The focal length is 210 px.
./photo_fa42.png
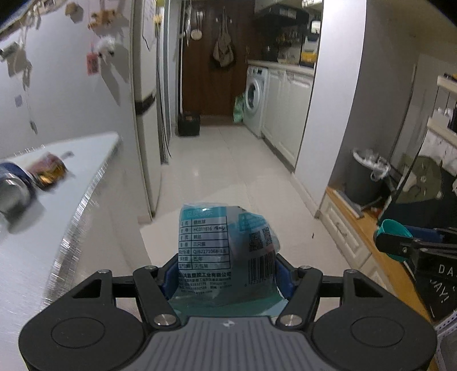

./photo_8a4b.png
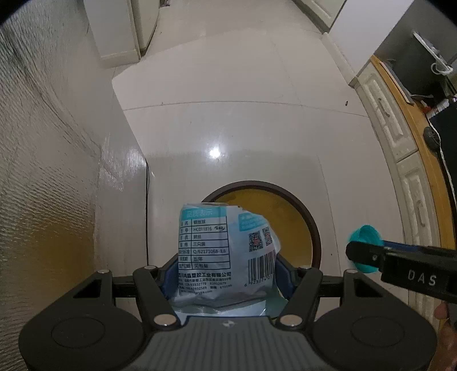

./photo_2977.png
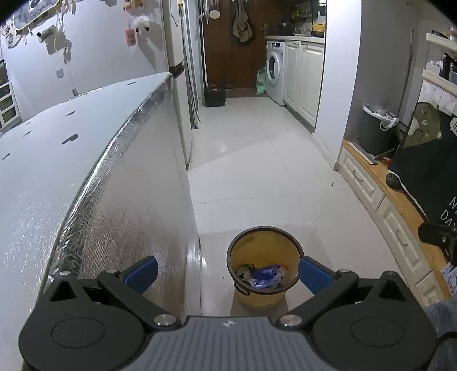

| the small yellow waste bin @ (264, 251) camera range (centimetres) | 79 |
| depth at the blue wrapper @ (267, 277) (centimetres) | 73 |
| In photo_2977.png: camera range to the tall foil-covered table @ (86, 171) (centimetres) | 15 |
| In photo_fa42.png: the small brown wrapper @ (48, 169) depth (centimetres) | 23 |
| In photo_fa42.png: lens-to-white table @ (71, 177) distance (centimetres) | 25 |
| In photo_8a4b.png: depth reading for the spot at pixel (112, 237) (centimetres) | 29 |
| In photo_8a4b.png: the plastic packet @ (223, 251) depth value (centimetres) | 11 |
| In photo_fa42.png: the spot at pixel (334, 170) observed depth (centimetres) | 113 |
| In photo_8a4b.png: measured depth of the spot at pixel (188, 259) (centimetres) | 11 |
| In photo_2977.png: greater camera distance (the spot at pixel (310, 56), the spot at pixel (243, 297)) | spot at pixel (310, 56) |
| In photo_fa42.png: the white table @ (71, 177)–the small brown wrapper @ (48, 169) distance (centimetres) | 4 |
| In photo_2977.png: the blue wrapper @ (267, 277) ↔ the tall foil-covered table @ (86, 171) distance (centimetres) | 70 |
